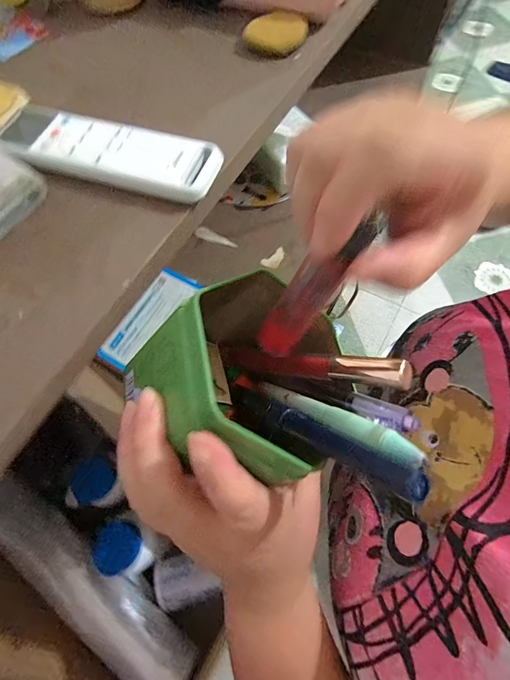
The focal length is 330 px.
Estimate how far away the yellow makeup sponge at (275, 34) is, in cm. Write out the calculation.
Opposite edges: (242, 34), (308, 34)
Physical span: about 5.7 cm
Span in pixels = 308 - 242 = 66 px
Depth = focal length * physical span / span in pixels = 330 * 5.7 / 66 = 28.5 cm
